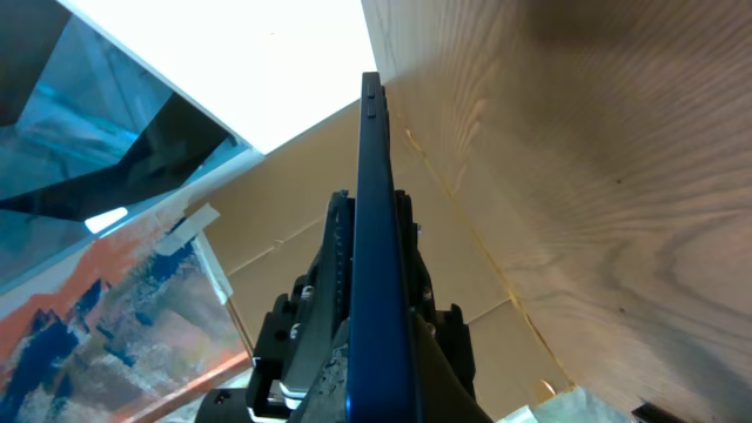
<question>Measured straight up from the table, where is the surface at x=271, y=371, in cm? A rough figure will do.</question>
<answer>23 centimetres</answer>
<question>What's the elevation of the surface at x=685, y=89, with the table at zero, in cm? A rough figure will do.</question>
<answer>0 centimetres</answer>
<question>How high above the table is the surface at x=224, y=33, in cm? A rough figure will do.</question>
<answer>22 centimetres</answer>
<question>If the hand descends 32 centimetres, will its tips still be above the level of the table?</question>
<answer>no</answer>
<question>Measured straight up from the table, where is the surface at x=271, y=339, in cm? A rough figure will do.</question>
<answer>23 centimetres</answer>
